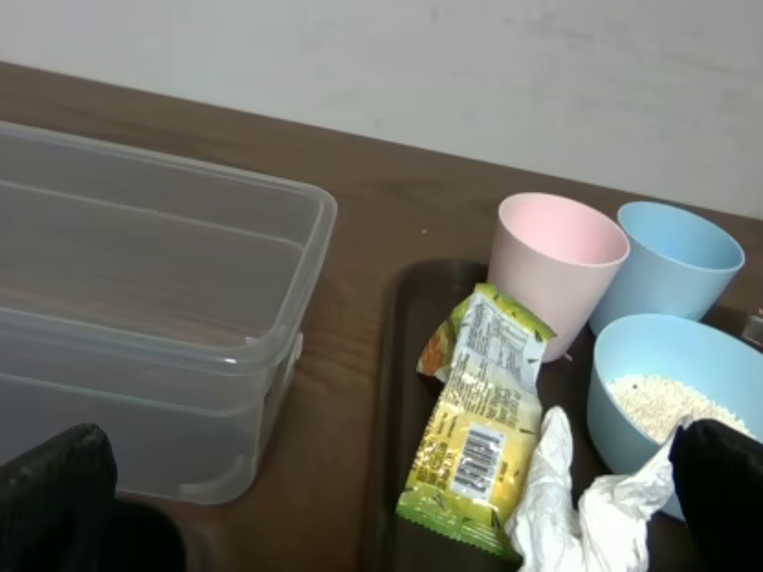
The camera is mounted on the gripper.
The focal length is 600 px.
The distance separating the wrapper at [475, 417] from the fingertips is 7.6 inches.
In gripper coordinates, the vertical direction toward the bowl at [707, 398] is down.
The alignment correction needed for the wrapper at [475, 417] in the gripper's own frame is 1.5 inches to the right and 4.8 inches down.
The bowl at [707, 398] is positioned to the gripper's right.
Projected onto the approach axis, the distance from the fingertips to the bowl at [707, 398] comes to 7.8 inches.
